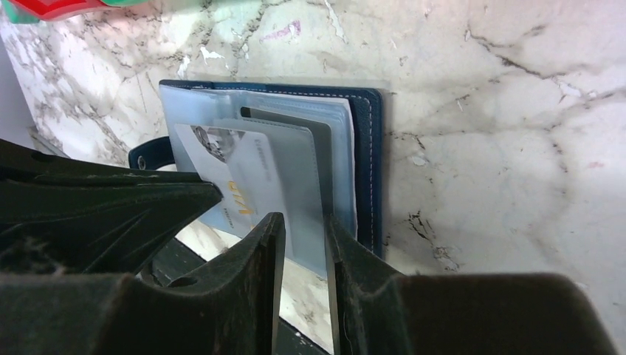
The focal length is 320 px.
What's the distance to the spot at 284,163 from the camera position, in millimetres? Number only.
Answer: 149
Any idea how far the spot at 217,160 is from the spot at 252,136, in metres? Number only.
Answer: 0.035
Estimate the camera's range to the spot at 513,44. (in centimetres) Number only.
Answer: 9.3
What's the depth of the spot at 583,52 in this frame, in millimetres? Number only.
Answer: 84
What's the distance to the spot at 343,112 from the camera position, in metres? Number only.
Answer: 0.125
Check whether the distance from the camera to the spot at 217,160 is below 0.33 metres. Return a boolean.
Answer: True
